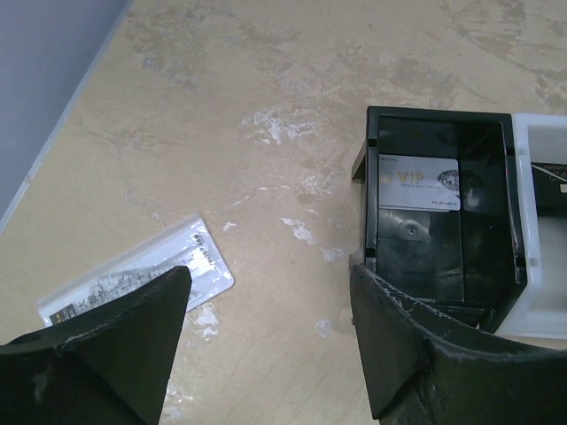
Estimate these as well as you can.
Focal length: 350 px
Prompt: is the point at column 191, row 291 closer than 42 centimetres to the camera
Answer yes or no.
Response: Yes.

Prompt: is the point at column 395, row 392 closer than 19 centimetres to the camera
Answer yes or no.
Response: Yes.

Prompt: is the point at column 169, row 226 closer than 17 centimetres to the camera
Answer yes or no.
Response: No.

Prompt: is the point at column 76, row 394 closer than 10 centimetres to the camera
Answer yes or no.
Response: Yes.

Prompt: is the point at column 376, row 136 closer than 60 centimetres to the camera
Answer yes or no.
Response: Yes.

